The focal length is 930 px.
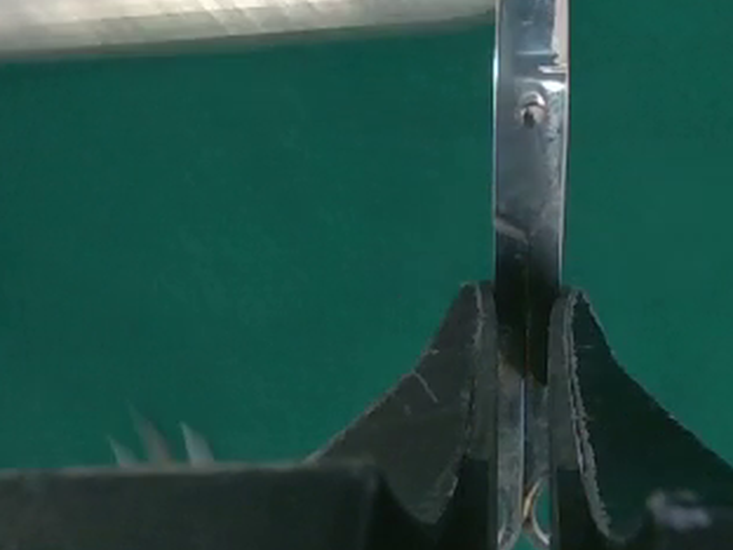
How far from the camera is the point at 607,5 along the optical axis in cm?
22.6

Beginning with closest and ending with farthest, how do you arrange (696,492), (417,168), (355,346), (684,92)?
(696,492) < (684,92) < (417,168) < (355,346)

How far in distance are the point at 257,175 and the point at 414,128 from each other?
4.8 cm

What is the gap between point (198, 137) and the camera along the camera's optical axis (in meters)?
0.267

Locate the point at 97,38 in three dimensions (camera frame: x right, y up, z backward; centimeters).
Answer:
(-7.0, 6.3, -25.6)

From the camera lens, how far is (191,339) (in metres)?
0.302

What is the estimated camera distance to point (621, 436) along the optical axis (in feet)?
0.280

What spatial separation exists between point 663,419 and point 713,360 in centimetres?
19.8

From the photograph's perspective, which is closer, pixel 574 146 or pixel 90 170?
pixel 574 146

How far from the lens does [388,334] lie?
0.289 meters

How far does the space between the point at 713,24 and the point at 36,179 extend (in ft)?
0.638

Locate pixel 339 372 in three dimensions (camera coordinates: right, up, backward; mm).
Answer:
(-7, -30, -299)

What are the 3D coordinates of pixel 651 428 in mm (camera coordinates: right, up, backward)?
(28, -15, -88)

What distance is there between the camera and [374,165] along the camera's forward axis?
10.27 inches

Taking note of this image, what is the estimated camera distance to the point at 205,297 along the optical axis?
11.54 inches

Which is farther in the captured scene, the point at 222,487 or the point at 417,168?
the point at 417,168

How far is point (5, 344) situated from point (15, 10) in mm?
110

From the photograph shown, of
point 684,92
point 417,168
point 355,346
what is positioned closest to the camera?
point 684,92

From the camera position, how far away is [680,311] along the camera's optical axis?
0.873 feet

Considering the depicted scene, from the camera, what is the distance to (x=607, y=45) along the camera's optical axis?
0.231m

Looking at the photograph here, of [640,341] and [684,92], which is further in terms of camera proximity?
[640,341]

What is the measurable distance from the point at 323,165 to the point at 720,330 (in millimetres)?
127

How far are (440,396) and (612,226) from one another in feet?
0.562
